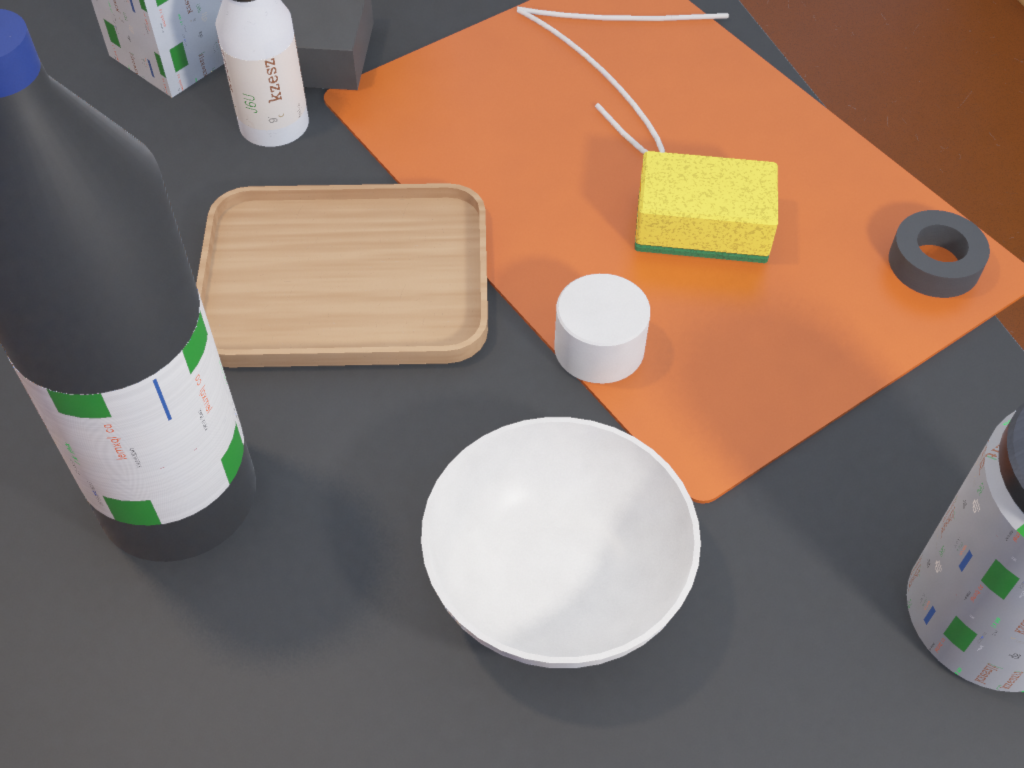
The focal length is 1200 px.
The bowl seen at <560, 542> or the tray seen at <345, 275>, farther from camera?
tray
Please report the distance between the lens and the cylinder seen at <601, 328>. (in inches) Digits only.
27.3
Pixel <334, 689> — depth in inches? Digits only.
23.9
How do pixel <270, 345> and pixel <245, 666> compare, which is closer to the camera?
pixel <245, 666>
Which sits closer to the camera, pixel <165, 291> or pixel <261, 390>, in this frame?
pixel <165, 291>
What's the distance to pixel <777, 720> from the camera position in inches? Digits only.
23.6
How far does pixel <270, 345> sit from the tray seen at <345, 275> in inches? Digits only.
2.7
